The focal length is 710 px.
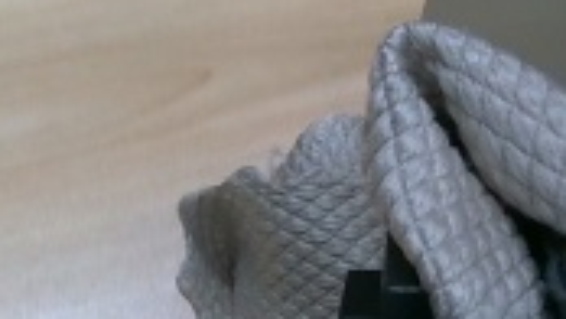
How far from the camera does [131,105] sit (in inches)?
7.67

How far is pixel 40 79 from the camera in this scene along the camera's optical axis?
0.198 m

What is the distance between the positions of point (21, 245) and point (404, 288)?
11.7 centimetres

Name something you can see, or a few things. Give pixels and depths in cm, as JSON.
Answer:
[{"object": "pale grey diamond-quilted cloth", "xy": [460, 209], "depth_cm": 8.5}]

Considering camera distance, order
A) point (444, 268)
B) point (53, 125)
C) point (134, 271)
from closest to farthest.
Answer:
1. point (444, 268)
2. point (134, 271)
3. point (53, 125)

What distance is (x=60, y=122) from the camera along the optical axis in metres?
0.191

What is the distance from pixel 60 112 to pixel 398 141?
0.126 m

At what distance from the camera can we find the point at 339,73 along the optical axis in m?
0.204

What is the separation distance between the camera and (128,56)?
20.3 centimetres

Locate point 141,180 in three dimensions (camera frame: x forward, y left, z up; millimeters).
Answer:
(183, 34, -5)

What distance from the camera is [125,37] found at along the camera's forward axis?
20.7 centimetres

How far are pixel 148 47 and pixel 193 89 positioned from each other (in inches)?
0.74

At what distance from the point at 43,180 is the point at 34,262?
0.021 meters

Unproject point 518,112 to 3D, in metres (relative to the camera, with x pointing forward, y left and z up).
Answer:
(0.083, -0.029, 0.006)

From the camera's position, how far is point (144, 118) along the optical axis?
0.633ft

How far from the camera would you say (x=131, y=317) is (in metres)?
0.164

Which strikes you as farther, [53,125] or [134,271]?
[53,125]

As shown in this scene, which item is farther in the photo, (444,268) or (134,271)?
(134,271)
